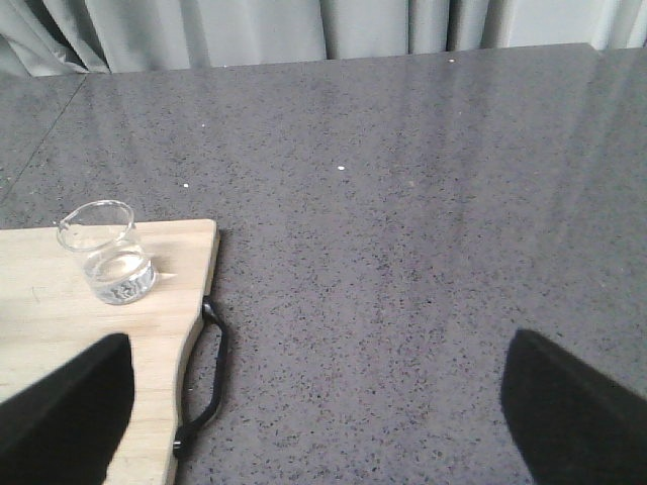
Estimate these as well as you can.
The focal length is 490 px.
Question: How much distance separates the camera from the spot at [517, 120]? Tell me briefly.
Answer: 54.2 centimeters.

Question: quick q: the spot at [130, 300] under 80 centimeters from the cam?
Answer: Yes.

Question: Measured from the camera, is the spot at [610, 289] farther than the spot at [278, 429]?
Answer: Yes.

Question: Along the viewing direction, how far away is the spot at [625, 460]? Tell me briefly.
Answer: Maybe 7.6 centimeters.

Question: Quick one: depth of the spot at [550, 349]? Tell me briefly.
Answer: The spot at [550, 349] sits about 10.3 centimeters away.

